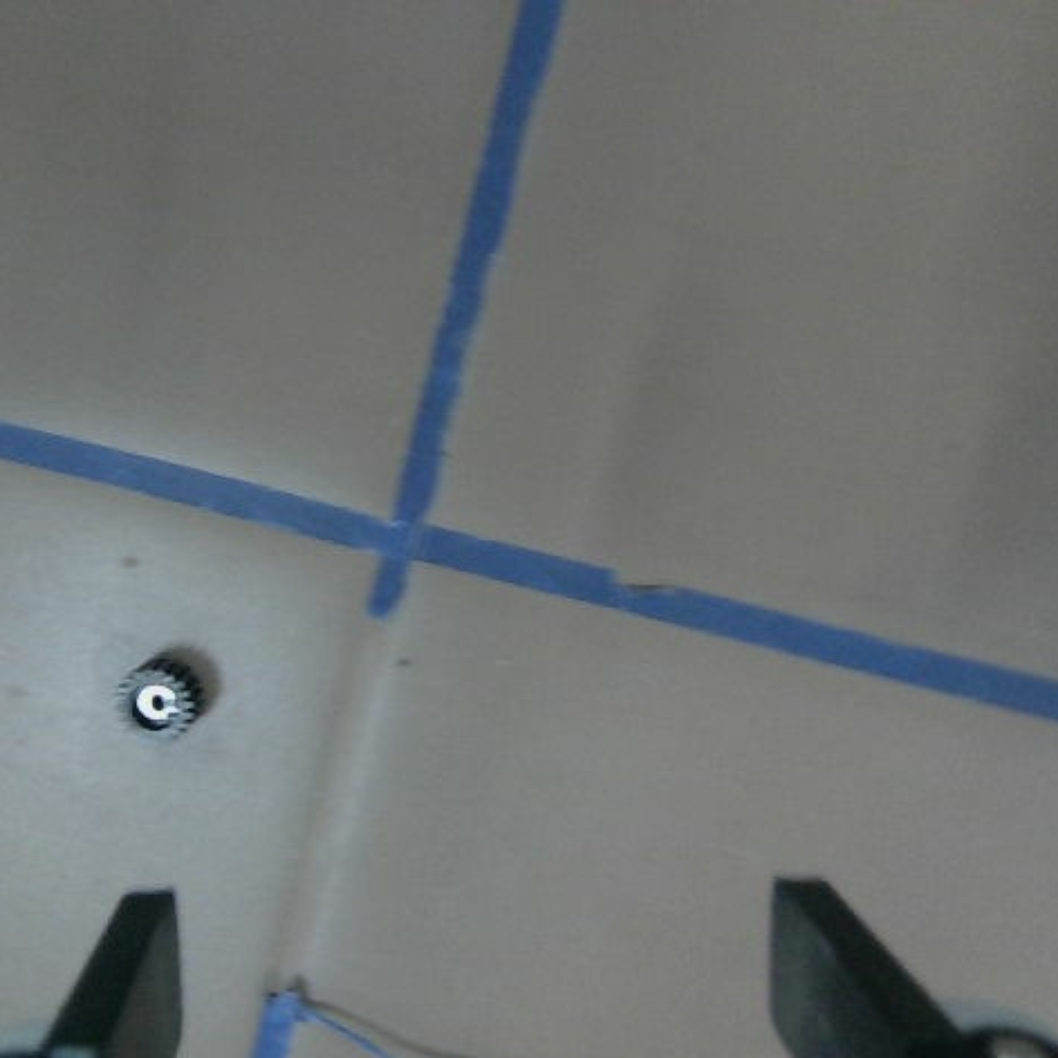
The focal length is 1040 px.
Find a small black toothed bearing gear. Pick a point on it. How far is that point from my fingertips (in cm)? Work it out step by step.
Where the fingertips would meet: pixel (469, 913), depth ≈ 16.0 cm
Small black toothed bearing gear: pixel (160, 695), depth ≈ 28.7 cm
Ahead = object depth − fingertip depth = 28.7 − 16.0 = 12.7 cm
Right of the fingertips ≈ -7.6 cm
Down from the fingertips ≈ -1.4 cm
Total distance = √(ahead² + right² + down²) = √(12.7² + (-7.6)² + (-1.4)²) = 14.9 cm
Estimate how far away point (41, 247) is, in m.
0.268
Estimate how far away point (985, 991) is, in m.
0.275
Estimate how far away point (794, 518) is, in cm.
25.7
